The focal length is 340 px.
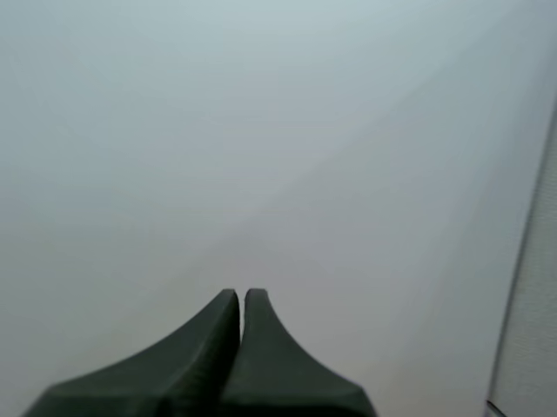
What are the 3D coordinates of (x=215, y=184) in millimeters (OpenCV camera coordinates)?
(-66, -28, 343)

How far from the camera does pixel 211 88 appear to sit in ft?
1.03

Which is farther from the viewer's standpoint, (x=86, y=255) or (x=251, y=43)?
(x=86, y=255)

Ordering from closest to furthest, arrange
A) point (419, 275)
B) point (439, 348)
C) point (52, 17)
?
point (52, 17) → point (419, 275) → point (439, 348)

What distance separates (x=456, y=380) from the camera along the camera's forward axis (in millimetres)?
483

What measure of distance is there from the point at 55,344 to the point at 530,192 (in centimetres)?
57.6

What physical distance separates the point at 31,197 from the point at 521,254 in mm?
562

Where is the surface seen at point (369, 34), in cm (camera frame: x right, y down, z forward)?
(8.6, -17.2, 32.4)

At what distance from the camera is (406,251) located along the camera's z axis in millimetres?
404

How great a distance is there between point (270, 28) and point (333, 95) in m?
0.09

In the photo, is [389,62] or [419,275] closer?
[389,62]

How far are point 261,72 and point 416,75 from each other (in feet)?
0.52

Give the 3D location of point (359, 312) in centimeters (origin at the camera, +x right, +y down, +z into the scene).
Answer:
(9.9, 12.5, 41.9)

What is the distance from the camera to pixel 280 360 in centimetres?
6.5

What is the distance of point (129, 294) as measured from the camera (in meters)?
0.36

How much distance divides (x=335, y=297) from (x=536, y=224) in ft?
0.86

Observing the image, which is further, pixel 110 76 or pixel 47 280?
pixel 47 280

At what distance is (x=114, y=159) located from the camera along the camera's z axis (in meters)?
0.32

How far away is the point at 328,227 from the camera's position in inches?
14.86

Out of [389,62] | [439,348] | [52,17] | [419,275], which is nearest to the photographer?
[52,17]

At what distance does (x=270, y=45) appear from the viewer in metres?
0.31

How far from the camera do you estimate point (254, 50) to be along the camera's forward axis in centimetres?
31.2

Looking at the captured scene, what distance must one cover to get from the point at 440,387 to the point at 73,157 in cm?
55.0
